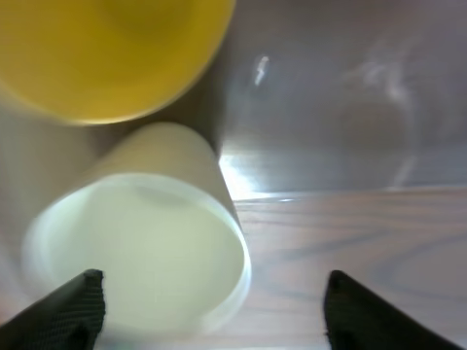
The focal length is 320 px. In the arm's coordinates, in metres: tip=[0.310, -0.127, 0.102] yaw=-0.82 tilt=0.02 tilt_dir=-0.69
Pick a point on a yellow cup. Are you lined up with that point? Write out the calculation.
Yellow cup: pixel (136, 52)
Spot straight below the gripper: (206, 159)
Offset right in the image ≈ -0.037 m
Offset up in the image ≈ 0.057 m
Image right, in the arm's axes = (cos(yaw), sin(yaw)) = (cos(-0.82), sin(-0.82)) = (0.682, -0.731)
Image up, in the arm's axes = (-sin(yaw), cos(yaw)) = (0.731, 0.682)
Move = offset right * image right + offset up * image up = -0.037 * (0.682, -0.731) + 0.057 * (0.731, 0.682) = (0.016, 0.066) m
New position = tip + move = (0.310, -0.127) + (0.016, 0.066) = (0.326, -0.061) m
Length of the move = sqrt(0.016^2 + 0.066^2) = 0.068 m
Lined up (within 0.02 m)? 0.068 >= 0.02, so no
